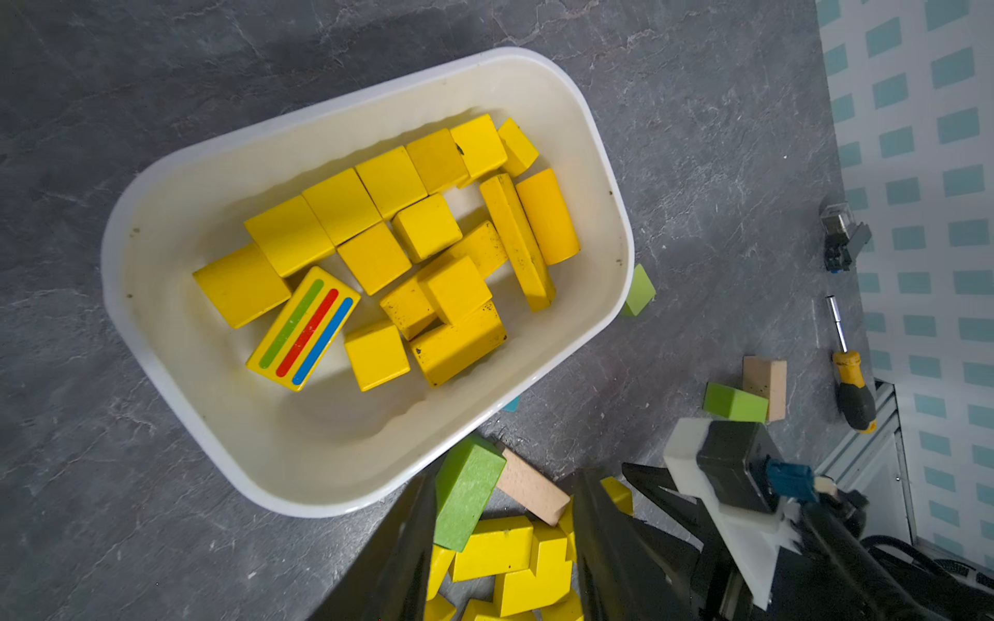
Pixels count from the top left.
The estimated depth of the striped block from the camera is 18.0 cm.
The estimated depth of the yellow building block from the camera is 20.5 cm.
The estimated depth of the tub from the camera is 17.1 cm.
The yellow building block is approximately 3.3 cm in width.
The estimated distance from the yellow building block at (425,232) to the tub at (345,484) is 13.2 cm.
